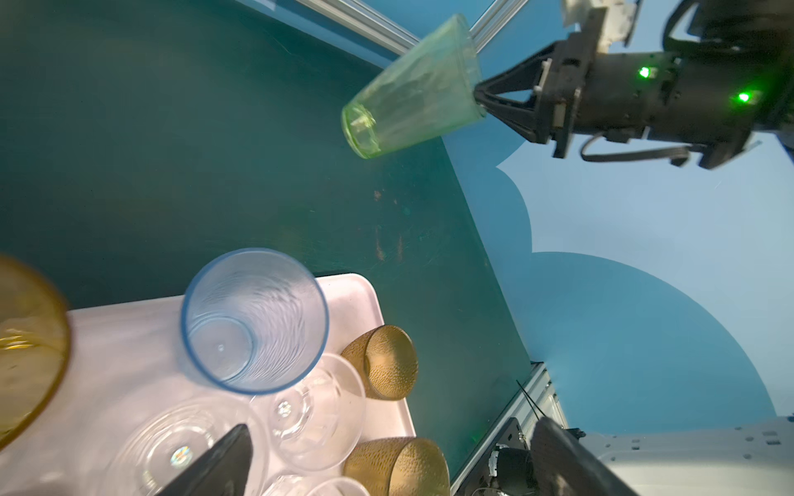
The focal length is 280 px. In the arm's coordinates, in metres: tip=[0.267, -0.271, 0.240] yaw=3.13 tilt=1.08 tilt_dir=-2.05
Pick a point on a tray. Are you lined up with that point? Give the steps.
Tray: pixel (130, 376)
Where the gripper would land if lowered straight down: (228, 424)
Error right in the picture ≈ -0.076 m
Error up in the picture ≈ 0.033 m
Picture right, in the arm's axes = (cos(yaw), sin(yaw)) = (cos(3.13), sin(3.13)) = (-1.000, 0.012)
Picture up, in the arm's axes = (-sin(yaw), cos(yaw)) = (-0.012, -1.000)
Move = error right × picture right + error up × picture up = -0.076 × (-1.000, 0.012) + 0.033 × (-0.012, -1.000) = (0.076, -0.034) m
Target = tip + move = (0.267, -0.271) + (0.076, -0.034) = (0.343, -0.305) m
Length of the move = √(0.076² + (-0.034)²) = 0.083 m
Lined up (within 0.02 m)? 0.083 ≥ 0.02, so no
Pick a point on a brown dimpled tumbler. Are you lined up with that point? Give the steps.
Brown dimpled tumbler: pixel (381, 354)
Where the gripper would land if lowered straight down: (228, 424)
Error right in the picture ≈ 0.114 m
Error up in the picture ≈ 0.059 m
Picture right, in the arm's axes = (cos(yaw), sin(yaw)) = (cos(3.13), sin(3.13)) = (-1.000, 0.012)
Picture up, in the arm's axes = (-sin(yaw), cos(yaw)) = (-0.012, -1.000)
Move = error right × picture right + error up × picture up = 0.114 × (-1.000, 0.012) + 0.059 × (-0.012, -1.000) = (-0.115, -0.058) m
Target = tip + move = (0.267, -0.271) + (-0.115, -0.058) = (0.152, -0.329) m
Length of the move = √((-0.115)² + (-0.058)²) = 0.129 m
Lined up (within 0.02 m)? 0.129 ≥ 0.02, so no
